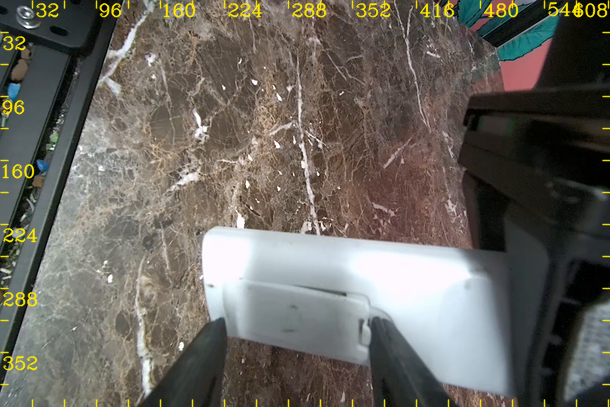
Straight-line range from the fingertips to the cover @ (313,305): 1.3 centimetres.
